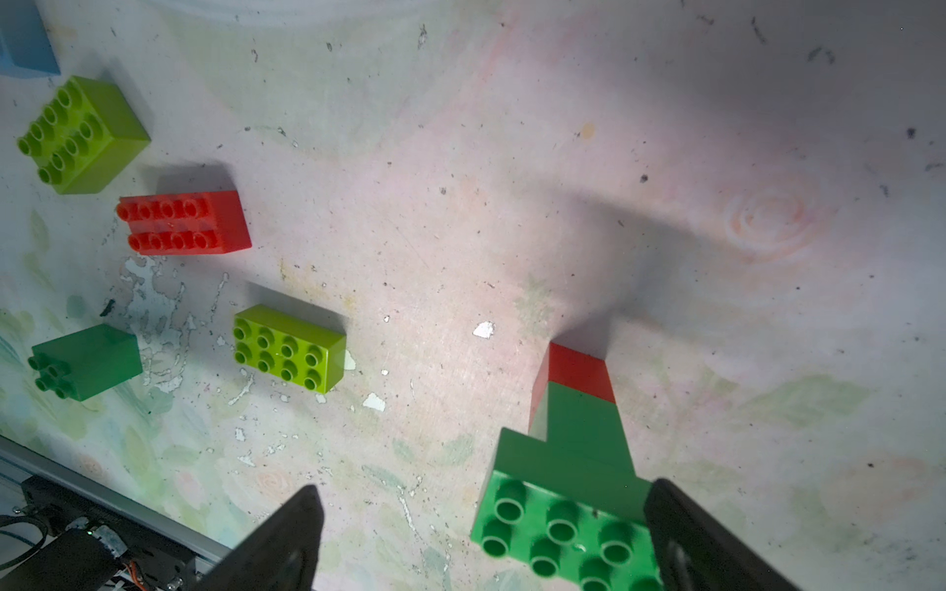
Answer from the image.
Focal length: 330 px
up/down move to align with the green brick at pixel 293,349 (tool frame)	Down by 0.025 metres.
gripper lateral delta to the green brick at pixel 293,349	Left by 0.113 metres.
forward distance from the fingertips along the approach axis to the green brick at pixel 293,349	0.105 metres.
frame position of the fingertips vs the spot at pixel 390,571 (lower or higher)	Higher.
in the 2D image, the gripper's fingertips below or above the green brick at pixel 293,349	Below.
